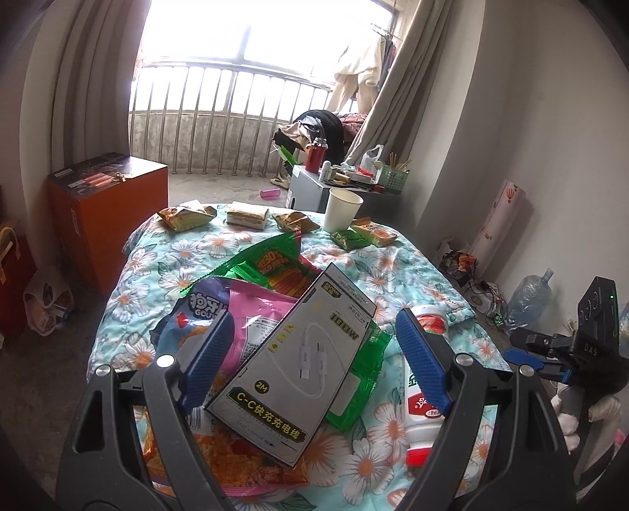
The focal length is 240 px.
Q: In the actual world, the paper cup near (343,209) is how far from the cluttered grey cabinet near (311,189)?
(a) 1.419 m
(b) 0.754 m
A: (b) 0.754 m
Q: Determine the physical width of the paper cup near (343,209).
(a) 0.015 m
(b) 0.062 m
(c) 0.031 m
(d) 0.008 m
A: (b) 0.062 m
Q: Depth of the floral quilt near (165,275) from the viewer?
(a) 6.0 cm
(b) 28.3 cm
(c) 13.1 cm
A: (b) 28.3 cm
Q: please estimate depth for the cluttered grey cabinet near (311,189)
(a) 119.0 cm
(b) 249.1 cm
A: (a) 119.0 cm
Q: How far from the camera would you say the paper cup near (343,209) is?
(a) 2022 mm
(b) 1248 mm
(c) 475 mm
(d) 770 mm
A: (c) 475 mm
